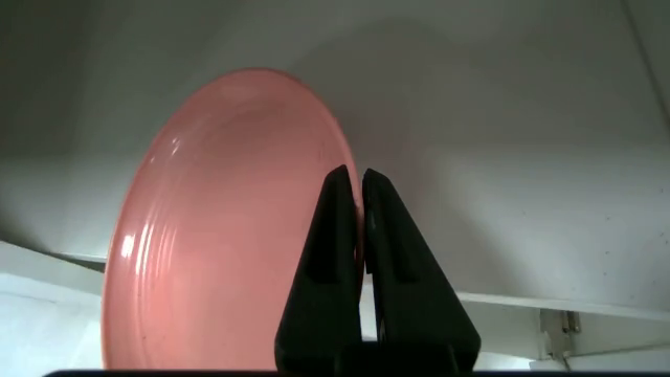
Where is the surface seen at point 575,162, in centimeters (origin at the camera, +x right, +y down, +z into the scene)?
(13.0, -1.5, 17.6)

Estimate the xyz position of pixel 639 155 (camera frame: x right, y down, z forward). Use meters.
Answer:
(0.159, -0.018, 0.170)

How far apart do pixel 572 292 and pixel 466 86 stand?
133mm

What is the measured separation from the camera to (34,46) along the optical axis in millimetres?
395

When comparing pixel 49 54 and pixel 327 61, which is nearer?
pixel 327 61

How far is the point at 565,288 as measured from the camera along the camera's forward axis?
0.15 meters

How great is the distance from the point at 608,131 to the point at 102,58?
42.9cm

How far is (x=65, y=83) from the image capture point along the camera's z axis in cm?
33.8

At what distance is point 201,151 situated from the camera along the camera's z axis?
0.18 meters

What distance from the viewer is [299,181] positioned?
149 mm

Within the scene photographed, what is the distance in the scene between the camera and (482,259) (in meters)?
0.17

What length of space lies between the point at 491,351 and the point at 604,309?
0.925 feet

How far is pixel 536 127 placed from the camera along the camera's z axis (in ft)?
0.63

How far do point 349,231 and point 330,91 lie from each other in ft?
0.56

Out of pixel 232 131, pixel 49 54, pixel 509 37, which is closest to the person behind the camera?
pixel 232 131

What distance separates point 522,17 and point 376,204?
0.724 feet

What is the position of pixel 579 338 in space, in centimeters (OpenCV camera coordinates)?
(20.0, 11.9, 26.7)

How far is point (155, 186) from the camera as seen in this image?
0.19m

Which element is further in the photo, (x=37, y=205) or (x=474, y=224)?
(x=37, y=205)

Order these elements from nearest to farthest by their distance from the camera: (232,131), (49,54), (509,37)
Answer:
(232,131) < (509,37) < (49,54)

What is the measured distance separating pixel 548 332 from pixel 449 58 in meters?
0.26

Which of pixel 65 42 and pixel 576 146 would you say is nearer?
pixel 576 146

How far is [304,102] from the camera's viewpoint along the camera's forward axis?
0.467ft
